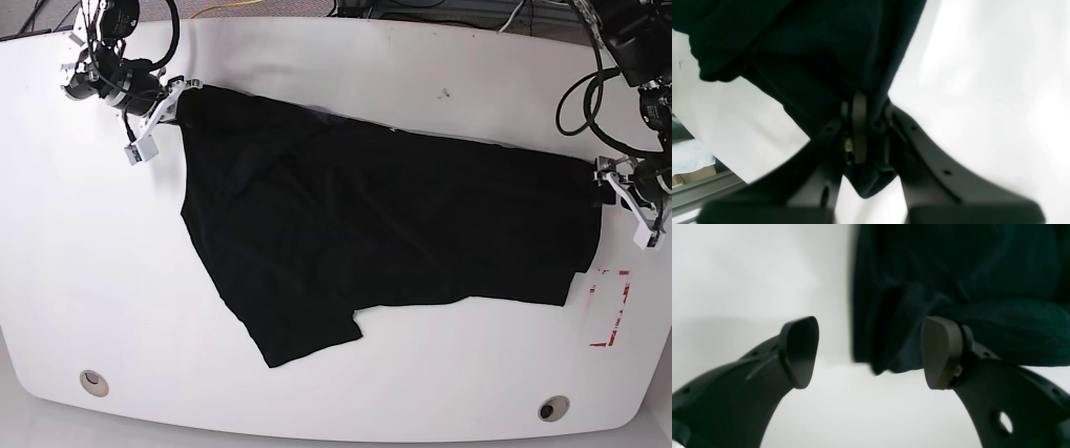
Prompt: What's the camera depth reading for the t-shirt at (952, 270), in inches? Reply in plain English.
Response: From the viewpoint of this photo, the t-shirt at (952, 270) is 6.8 inches away.

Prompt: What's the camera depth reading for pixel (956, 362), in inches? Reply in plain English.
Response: From the viewpoint of this photo, pixel (956, 362) is 2.9 inches away.

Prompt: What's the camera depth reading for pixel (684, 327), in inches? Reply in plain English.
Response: From the viewpoint of this photo, pixel (684, 327) is 6.5 inches away.

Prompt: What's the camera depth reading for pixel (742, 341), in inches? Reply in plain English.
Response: From the viewpoint of this photo, pixel (742, 341) is 6.7 inches away.

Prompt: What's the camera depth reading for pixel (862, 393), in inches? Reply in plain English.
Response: From the viewpoint of this photo, pixel (862, 393) is 7.2 inches away.

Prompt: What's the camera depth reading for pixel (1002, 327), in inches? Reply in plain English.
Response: From the viewpoint of this photo, pixel (1002, 327) is 6.0 inches away.

